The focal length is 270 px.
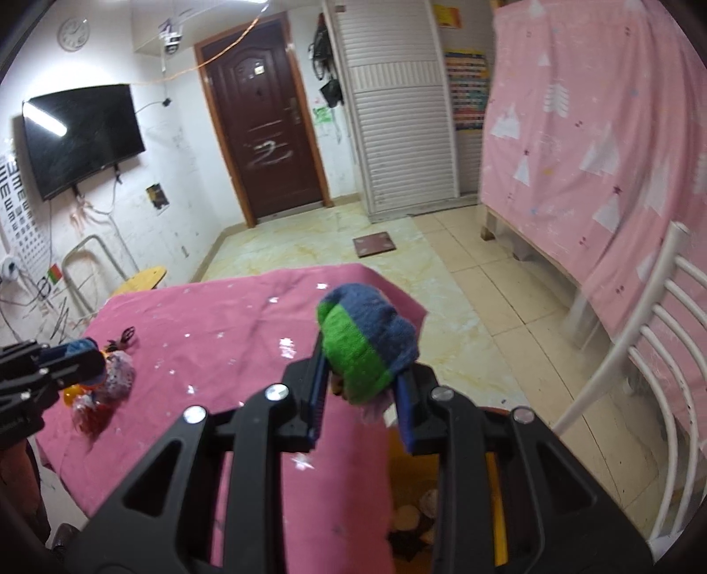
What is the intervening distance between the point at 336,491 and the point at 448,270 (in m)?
1.479

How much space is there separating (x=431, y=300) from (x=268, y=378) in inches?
47.50

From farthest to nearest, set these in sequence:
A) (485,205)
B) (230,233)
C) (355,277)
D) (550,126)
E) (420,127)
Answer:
(230,233) > (420,127) > (485,205) > (550,126) > (355,277)

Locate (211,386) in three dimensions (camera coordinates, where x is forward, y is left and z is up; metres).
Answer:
(0.222, 0.142, -0.105)

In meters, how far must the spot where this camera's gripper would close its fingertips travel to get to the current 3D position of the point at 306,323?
0.154

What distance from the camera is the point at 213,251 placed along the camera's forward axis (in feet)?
7.543

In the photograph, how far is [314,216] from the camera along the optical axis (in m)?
2.518

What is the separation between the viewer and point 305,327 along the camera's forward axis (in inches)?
10.57

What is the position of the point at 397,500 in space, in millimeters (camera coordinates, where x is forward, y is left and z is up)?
(329, -64, -359)

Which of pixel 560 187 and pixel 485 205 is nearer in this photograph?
pixel 560 187

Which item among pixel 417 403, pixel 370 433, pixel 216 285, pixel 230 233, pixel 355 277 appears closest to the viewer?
pixel 417 403

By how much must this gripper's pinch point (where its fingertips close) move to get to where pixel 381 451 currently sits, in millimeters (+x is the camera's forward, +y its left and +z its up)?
(61, -17, -106)

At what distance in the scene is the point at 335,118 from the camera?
2145 millimetres

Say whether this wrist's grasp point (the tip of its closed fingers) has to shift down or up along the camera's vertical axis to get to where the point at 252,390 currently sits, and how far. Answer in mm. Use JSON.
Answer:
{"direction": "down", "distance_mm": 63}

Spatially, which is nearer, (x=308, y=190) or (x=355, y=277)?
(x=355, y=277)

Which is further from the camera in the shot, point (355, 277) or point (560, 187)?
point (560, 187)

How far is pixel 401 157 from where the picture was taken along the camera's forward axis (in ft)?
6.113

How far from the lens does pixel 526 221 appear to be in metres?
1.157

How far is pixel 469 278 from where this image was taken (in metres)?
1.411

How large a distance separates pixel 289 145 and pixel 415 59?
1392mm

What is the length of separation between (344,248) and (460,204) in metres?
1.052

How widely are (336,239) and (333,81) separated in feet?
3.908

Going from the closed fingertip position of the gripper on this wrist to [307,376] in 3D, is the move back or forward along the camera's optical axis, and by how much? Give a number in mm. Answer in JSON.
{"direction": "back", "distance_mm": 42}

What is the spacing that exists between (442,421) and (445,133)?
2.139 metres

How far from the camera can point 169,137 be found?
1658mm

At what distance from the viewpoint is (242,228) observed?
2.632 metres

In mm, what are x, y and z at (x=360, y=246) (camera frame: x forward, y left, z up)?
(1885, -16, 223)
